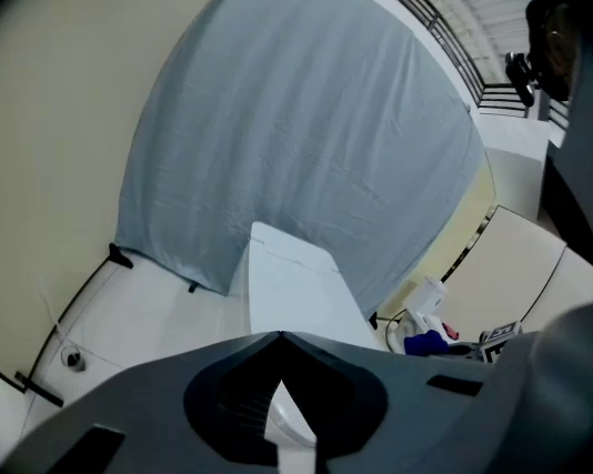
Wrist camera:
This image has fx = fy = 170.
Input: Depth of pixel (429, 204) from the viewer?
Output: Pixel (429, 204) sits about 90.5 centimetres away.
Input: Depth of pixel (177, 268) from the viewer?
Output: Pixel (177, 268) sits about 75.8 centimetres away.
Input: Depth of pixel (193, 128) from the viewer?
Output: Pixel (193, 128) sits about 54.9 centimetres away.
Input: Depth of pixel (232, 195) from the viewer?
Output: Pixel (232, 195) sits about 68.7 centimetres away.
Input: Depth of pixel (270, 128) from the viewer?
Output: Pixel (270, 128) sits about 60.8 centimetres away.
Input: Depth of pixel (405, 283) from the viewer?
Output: Pixel (405, 283) sits about 128.8 centimetres away.
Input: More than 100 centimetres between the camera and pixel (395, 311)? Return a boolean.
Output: True
